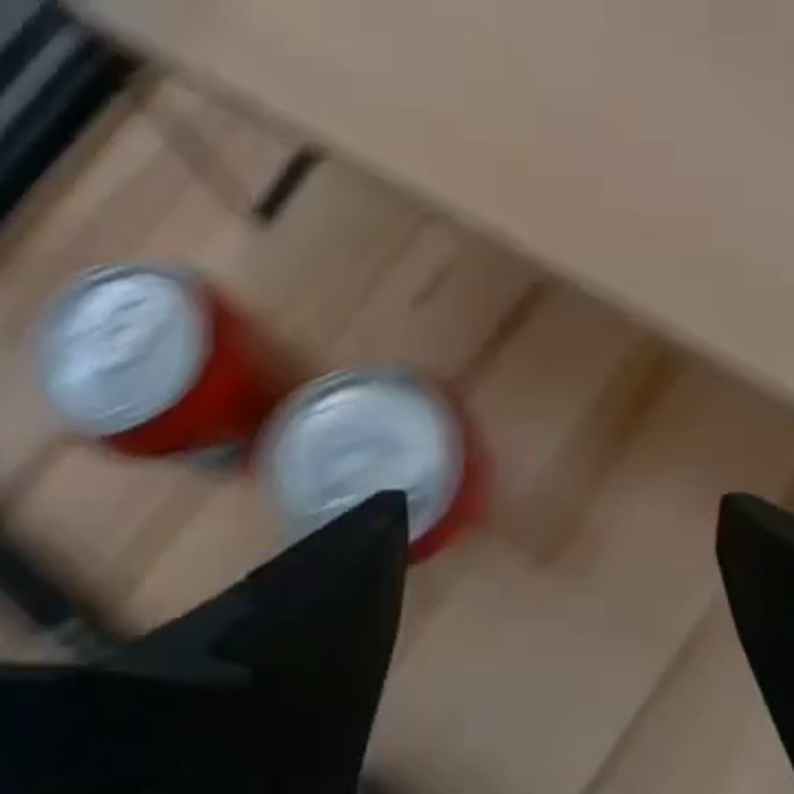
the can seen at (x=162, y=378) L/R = left
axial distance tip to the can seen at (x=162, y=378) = 10.7 centimetres
